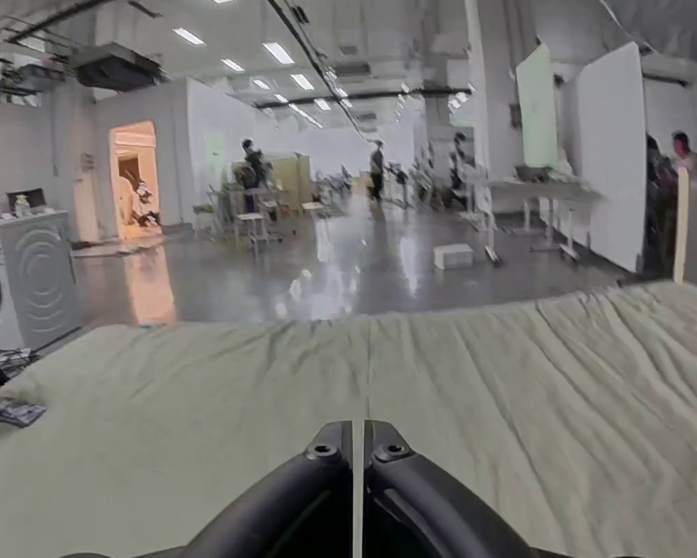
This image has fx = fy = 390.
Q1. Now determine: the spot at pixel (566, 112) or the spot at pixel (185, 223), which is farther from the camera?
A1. the spot at pixel (185, 223)

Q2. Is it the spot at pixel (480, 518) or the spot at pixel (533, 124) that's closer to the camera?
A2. the spot at pixel (480, 518)

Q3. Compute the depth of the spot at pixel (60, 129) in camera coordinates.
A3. about 581 cm

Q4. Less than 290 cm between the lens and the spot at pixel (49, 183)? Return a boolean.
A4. false

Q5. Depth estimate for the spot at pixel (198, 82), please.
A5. about 661 cm

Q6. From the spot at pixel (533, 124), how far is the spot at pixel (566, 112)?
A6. about 51 cm

